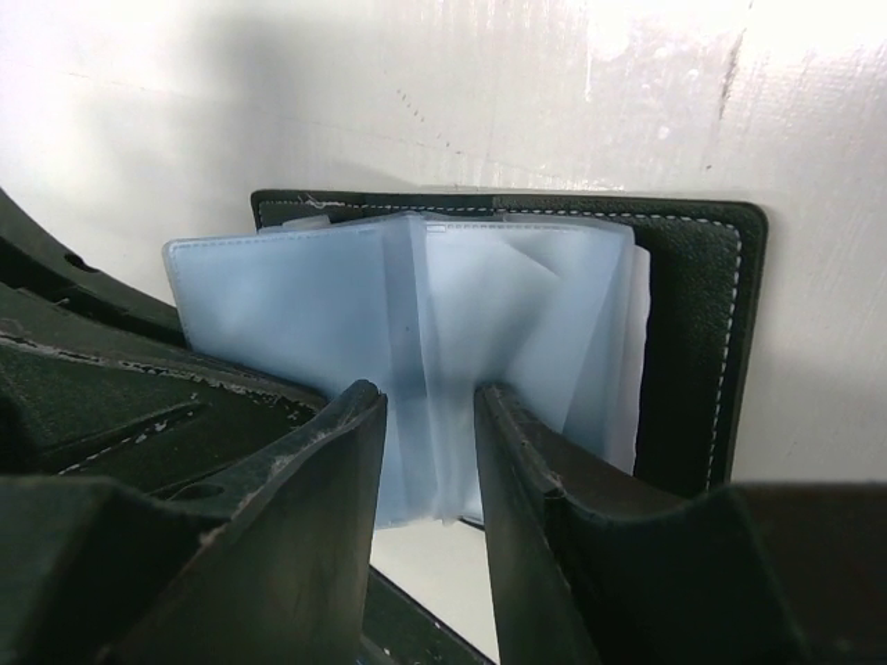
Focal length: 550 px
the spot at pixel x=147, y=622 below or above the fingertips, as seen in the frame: below
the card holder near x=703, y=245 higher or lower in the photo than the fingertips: higher
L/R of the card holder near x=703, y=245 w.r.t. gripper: right
